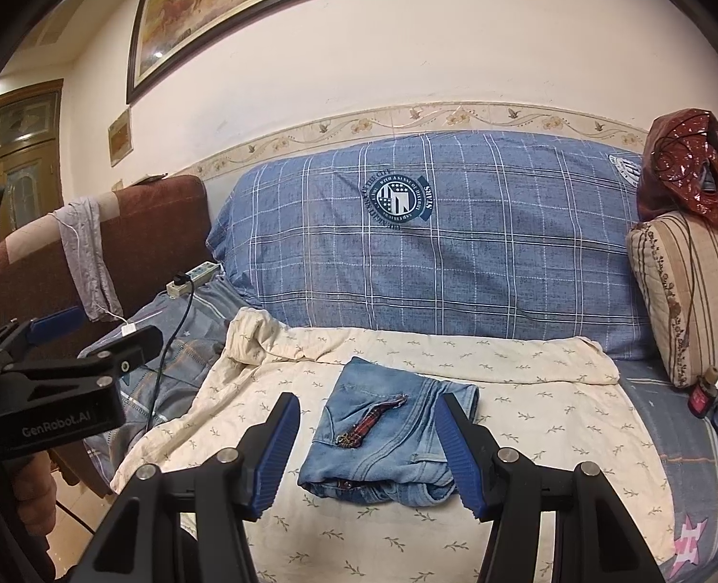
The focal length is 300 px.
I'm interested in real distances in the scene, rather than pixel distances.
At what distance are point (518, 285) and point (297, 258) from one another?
0.500 meters

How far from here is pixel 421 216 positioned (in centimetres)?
59.7

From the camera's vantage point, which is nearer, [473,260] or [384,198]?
[473,260]

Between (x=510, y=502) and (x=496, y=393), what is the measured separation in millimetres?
412

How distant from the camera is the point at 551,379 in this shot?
0.394 meters

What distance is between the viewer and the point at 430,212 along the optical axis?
592 millimetres

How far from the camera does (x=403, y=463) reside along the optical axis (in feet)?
0.867

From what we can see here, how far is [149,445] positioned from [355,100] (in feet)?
3.403

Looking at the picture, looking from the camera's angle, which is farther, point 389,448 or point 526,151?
point 526,151

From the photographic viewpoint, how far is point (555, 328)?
1.641 ft

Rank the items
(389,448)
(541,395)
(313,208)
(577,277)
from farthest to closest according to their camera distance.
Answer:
(313,208), (577,277), (541,395), (389,448)

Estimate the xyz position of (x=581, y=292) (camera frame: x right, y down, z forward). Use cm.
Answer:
(45.8, -1.0, 48.0)

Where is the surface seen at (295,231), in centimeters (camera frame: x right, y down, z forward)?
(-15.6, -14.9, 70.0)

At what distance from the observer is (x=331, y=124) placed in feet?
2.807

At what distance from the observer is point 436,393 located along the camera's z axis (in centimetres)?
36.4

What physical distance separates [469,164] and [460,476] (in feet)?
2.063

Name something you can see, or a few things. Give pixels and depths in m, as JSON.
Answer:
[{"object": "cream leaf-print sheet", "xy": [407, 547], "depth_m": 0.220}, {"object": "power strip", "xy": [189, 279], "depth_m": 0.709}, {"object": "blue plaid quilt", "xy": [455, 250], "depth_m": 0.571}]

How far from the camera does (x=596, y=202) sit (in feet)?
1.521
